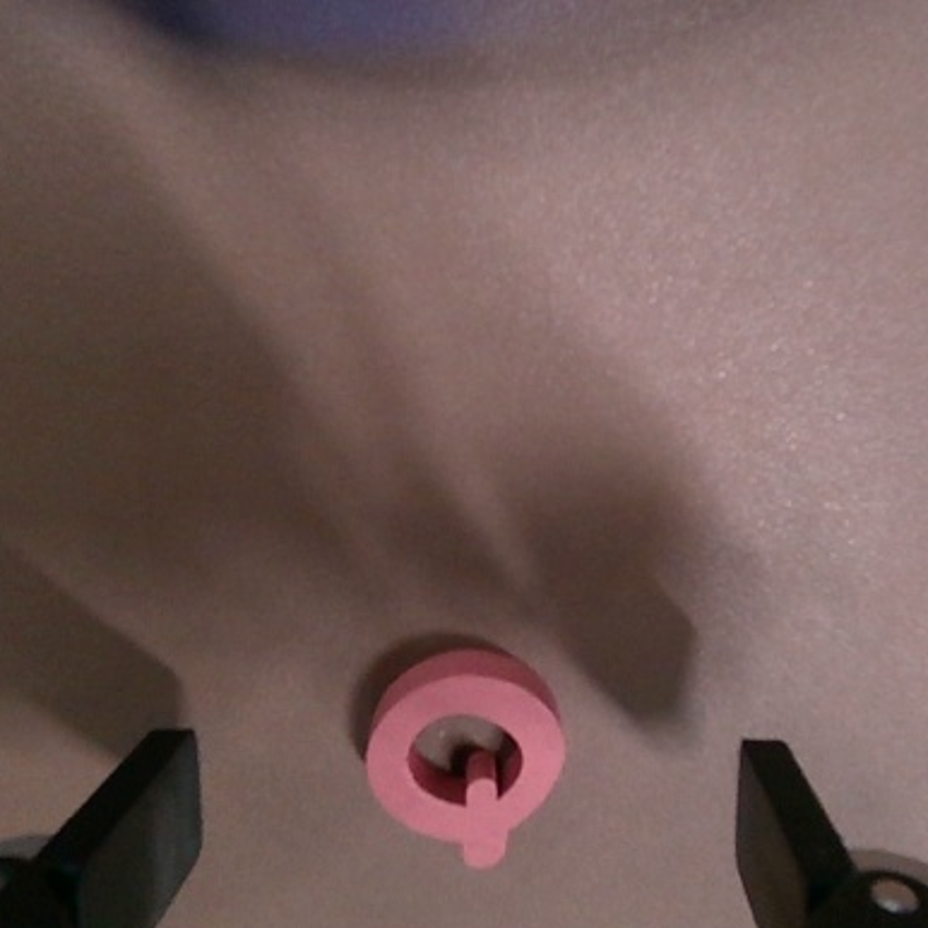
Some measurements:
<question>Say the move that gets the fingers lined up with the pink q-shaped letter at pixel x=467, y=748.</question>
<answer>Left by 0mm, then up by 10mm.</answer>
